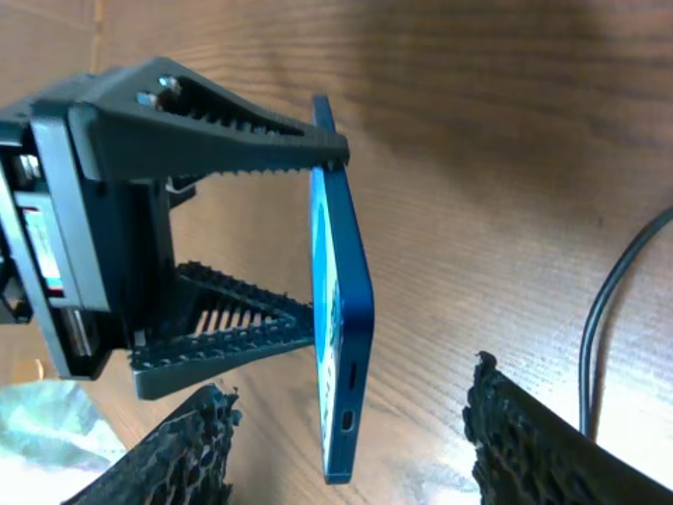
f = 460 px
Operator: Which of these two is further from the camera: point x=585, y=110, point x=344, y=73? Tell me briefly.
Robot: Point x=344, y=73 is farther.
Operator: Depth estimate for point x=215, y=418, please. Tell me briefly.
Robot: Close to 8.2 centimeters.
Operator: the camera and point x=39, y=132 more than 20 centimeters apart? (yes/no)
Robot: No
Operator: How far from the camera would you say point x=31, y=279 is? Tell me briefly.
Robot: It's roughly 13.3 centimeters from the lens.
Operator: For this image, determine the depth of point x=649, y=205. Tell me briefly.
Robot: Roughly 20.1 centimeters.
